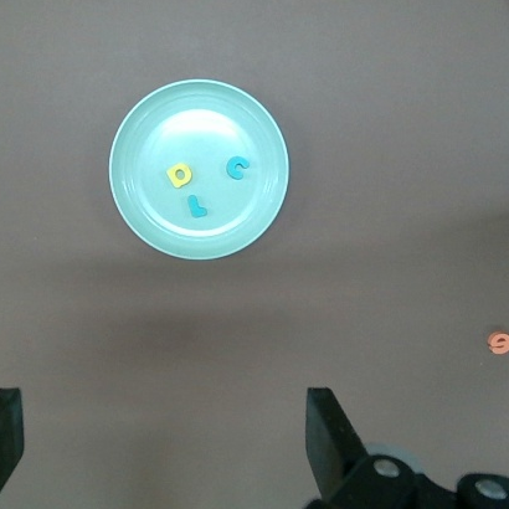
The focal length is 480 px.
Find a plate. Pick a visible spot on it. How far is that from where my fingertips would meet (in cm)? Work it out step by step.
Where the fingertips would meet: pixel (166, 398), depth ≈ 16.4 cm
Plate: pixel (199, 158), depth ≈ 54.7 cm
Ahead = object depth - fingertip depth = 54.7 - 16.4 = 38.3 cm
Right of the fingertips ≈ 1.4 cm
Down from the fingertips ≈ -12.8 cm
Total distance = √(ahead² + right² + down²) = √(38.3² + 1.4² + (-12.8)²) = 40.4 cm
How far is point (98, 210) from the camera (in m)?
0.562
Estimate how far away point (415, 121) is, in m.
0.546
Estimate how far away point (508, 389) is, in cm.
58.7
